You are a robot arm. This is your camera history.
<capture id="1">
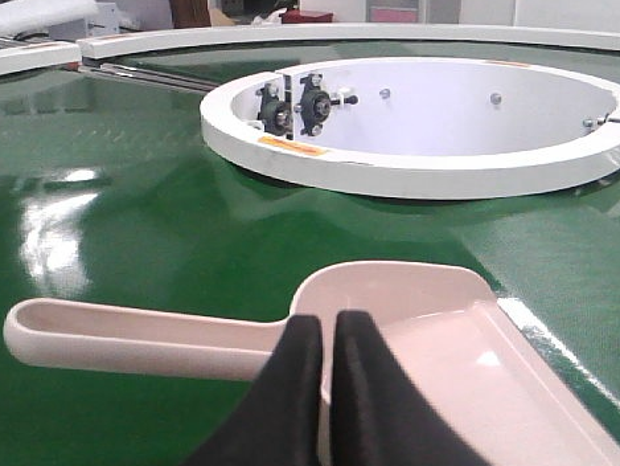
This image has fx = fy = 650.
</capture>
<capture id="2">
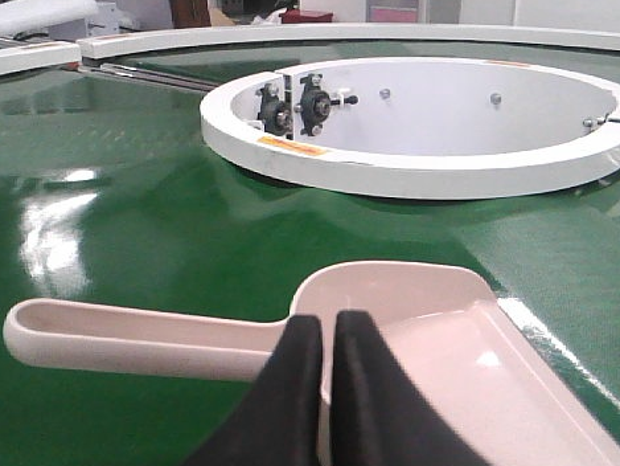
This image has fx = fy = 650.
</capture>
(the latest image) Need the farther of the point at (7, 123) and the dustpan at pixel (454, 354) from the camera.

The point at (7, 123).

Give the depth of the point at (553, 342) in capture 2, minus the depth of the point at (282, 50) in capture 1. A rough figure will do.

-110 cm.

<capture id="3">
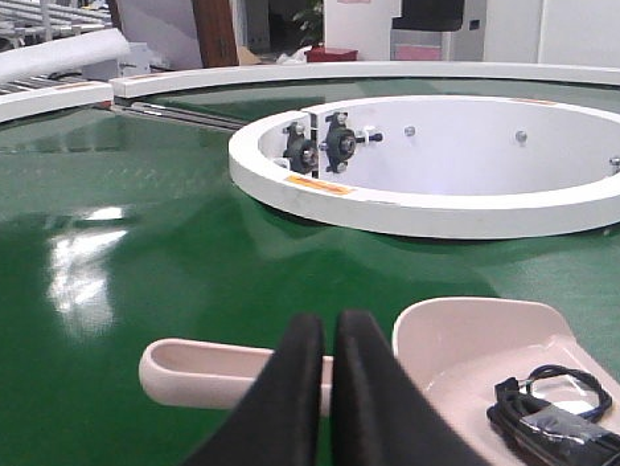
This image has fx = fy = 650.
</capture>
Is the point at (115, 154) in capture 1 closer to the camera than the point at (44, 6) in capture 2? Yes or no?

Yes.

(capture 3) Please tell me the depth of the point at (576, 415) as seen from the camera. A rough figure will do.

38 cm.

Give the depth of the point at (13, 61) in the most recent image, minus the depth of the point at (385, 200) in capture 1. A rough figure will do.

99 cm.

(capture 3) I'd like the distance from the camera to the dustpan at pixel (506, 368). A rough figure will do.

43 cm.

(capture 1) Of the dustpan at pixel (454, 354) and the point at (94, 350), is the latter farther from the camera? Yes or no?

No.

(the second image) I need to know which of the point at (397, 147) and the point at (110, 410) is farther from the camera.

The point at (397, 147).

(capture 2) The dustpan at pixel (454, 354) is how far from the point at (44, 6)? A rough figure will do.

163 cm.

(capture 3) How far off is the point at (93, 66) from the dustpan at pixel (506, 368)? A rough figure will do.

164 cm.

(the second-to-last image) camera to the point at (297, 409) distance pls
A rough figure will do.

9 cm.

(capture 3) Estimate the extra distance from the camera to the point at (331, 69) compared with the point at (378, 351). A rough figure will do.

158 cm.

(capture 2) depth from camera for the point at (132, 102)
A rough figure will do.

102 cm.

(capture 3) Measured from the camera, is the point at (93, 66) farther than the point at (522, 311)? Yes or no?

Yes.

